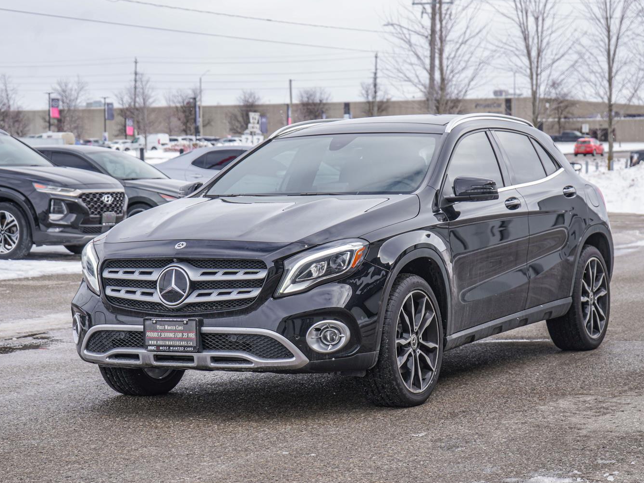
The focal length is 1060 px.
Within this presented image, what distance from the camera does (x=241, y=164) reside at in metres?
7.41

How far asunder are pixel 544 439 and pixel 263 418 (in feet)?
5.05

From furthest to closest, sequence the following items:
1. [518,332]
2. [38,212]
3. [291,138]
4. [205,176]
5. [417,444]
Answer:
[205,176] > [38,212] > [518,332] > [291,138] > [417,444]

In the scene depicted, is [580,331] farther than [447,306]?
Yes

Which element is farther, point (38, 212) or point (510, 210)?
point (38, 212)

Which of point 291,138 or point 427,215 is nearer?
point 427,215

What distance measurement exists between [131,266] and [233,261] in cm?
64

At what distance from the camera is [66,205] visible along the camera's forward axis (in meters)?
15.1

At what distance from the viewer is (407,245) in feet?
19.3

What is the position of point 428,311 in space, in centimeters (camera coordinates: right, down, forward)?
(62, 40, 609)

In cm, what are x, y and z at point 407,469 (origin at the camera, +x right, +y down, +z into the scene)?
(38, 102, 473)

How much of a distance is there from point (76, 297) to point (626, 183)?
28.2m

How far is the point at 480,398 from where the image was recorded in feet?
20.8

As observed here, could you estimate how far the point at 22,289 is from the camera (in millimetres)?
12510

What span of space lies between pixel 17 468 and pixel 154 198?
1311cm

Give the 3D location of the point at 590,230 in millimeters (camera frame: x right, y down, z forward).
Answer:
(2063, -85, 8132)

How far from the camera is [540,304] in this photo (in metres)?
7.41

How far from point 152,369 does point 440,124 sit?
2.46 m

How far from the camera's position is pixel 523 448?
200 inches

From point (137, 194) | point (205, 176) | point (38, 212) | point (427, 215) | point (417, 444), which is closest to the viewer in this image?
point (417, 444)

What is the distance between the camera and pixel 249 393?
258 inches

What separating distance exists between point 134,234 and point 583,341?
146 inches

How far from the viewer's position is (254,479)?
4586 mm
